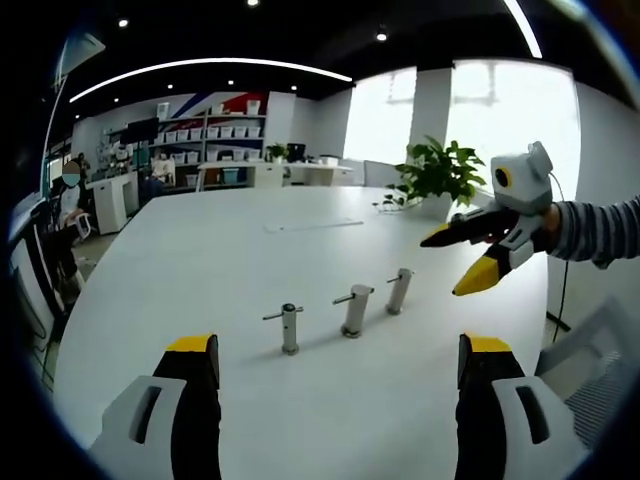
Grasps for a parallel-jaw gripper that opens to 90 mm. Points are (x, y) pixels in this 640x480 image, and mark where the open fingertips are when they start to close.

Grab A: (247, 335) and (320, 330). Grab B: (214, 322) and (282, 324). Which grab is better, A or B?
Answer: A

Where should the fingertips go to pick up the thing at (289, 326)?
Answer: [[259, 326], [310, 335]]

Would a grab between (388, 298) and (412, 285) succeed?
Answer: Yes

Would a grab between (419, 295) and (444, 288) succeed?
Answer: No

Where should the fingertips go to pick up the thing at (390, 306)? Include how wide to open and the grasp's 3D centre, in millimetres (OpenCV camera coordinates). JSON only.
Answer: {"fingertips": [[381, 284], [415, 295]], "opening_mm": 51, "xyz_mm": [88, 61, 274]}

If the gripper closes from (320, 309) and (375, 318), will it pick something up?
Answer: Yes

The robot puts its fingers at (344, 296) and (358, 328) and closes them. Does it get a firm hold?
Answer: Yes

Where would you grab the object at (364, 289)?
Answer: [[313, 316], [384, 308]]

